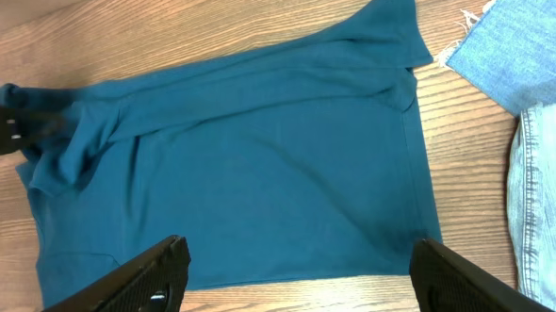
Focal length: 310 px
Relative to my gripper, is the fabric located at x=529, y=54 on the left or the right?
right

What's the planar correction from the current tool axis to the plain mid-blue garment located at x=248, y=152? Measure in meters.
0.08 left, 0.13 down

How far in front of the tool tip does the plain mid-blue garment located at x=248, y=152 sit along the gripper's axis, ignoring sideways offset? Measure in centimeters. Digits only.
33

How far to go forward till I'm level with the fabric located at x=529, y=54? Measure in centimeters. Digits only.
29

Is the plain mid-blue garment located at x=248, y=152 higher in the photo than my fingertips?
yes

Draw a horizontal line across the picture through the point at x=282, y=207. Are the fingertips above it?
no

